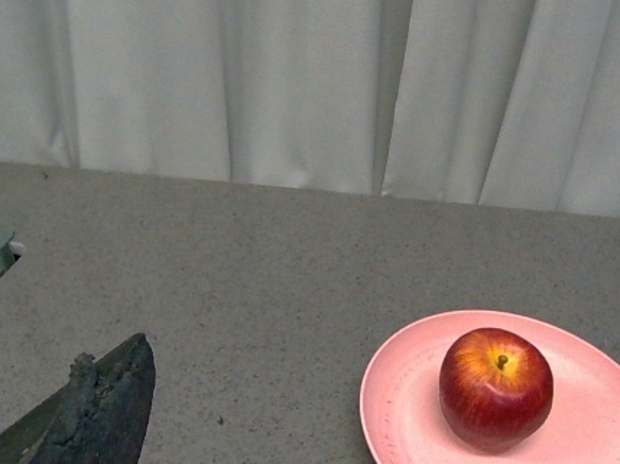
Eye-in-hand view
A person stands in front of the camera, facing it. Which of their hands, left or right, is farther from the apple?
Right.
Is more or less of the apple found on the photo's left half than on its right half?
Less.
